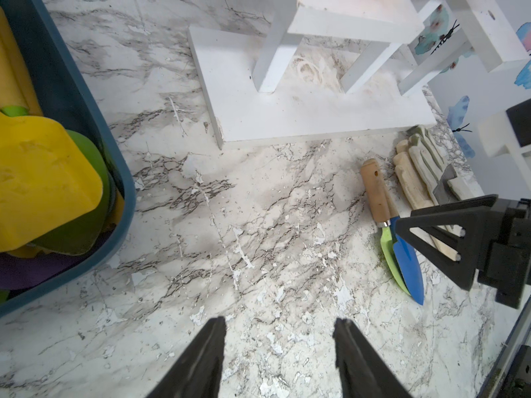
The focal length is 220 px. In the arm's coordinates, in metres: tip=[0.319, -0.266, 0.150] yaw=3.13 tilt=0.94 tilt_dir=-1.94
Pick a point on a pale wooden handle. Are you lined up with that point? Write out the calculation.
Pale wooden handle: at (370, 170)
Where the gripper would land if lowered straight down: (216, 314)
Gap right in the picture ≈ 0.194 m
Gap up in the picture ≈ 0.172 m
Picture right, in the arm's axes = (cos(yaw), sin(yaw)) = (cos(3.13), sin(3.13)) = (-1.000, 0.012)
Picture up, in the arm's axes = (-sin(yaw), cos(yaw)) = (-0.012, -1.000)
Move = gap right × picture right + gap up × picture up = 0.194 × (-1.000, 0.012) + 0.172 × (-0.012, -1.000) = (-0.196, -0.170) m
Goal = tip + move = (0.319, -0.266) + (-0.196, -0.170) = (0.123, -0.436) m
Distance to move = √((-0.196)² + (-0.170)²) = 0.259 m
Lined up (within 0.02 m)? 0.259 ≥ 0.02, so no
